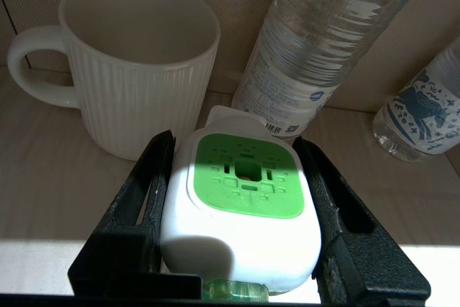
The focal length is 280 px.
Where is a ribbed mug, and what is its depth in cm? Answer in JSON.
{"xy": [136, 76], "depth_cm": 15.1}
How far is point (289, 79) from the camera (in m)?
0.184
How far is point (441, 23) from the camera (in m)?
0.223
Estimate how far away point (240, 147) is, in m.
0.093
